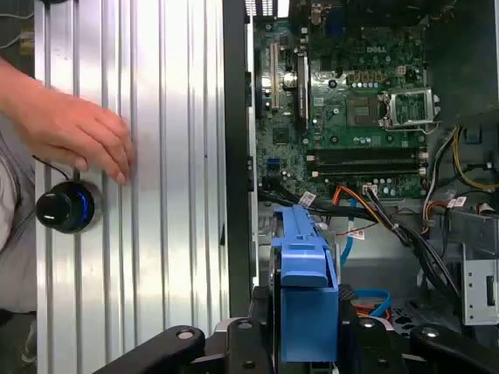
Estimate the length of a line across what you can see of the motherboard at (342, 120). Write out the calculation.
True size: about 20.2 cm
Edges: (341, 184), (344, 34)
Size in pixels = sqrt((344 - 341)^2 + (184 - 34)^2) = 150 px
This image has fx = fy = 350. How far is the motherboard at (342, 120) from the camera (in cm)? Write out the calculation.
Depth = focal length * true size / size in pixels = 350 * 20.2 / 150 = 47.1 cm
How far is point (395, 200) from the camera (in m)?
0.47
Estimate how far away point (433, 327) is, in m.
0.11
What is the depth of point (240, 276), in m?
0.30
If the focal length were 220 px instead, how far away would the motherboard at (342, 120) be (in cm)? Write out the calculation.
Depth = focal length * true size / size in pixels = 220 * 20.2 / 150 = 29.6 cm
